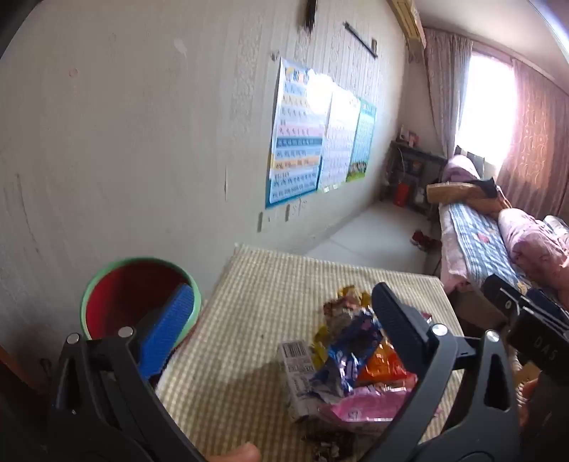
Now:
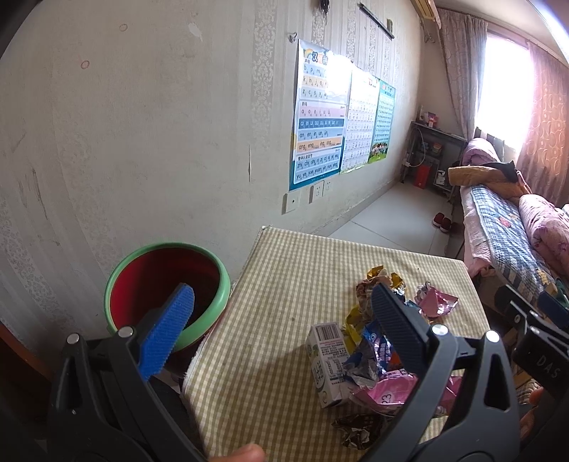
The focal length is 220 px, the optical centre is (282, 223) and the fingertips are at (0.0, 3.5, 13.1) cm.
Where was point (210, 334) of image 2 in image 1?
[181, 348]
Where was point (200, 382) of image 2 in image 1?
[171, 394]
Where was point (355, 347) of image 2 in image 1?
[322, 365]
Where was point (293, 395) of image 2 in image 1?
[263, 409]
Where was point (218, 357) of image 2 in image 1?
[188, 371]
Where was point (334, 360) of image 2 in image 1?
[300, 377]
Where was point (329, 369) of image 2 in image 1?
[296, 385]
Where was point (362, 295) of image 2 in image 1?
[328, 314]
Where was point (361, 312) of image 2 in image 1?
[328, 331]
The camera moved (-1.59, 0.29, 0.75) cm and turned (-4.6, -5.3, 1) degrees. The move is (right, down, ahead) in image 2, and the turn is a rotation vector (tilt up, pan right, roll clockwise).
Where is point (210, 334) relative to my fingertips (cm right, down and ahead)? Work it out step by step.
In image 1: (181, 348)
Lens distortion: too large to triangulate
Estimated depth ≈ 27.8 cm
Right of the camera ≈ -10.6 cm
Down from the camera ≈ 16.2 cm
Offset = (right, down, depth) - fingertips = (-10.6, 16.2, 27.8) - (0.0, 3.5, 13.1) = (-10.6, 12.7, 14.7) cm
Would closing now pinch that exact spot? no
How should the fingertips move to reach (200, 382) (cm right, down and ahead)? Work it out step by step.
In image 1: (171, 394)
Lens distortion: too large to triangulate
Estimated depth ≈ 20.8 cm
Right of the camera ≈ -10.4 cm
Down from the camera ≈ 20.1 cm
Offset = (right, down, depth) - fingertips = (-10.4, 20.1, 20.8) - (0.0, 3.5, 13.1) = (-10.4, 16.6, 7.7) cm
Would closing now pinch that exact spot? no
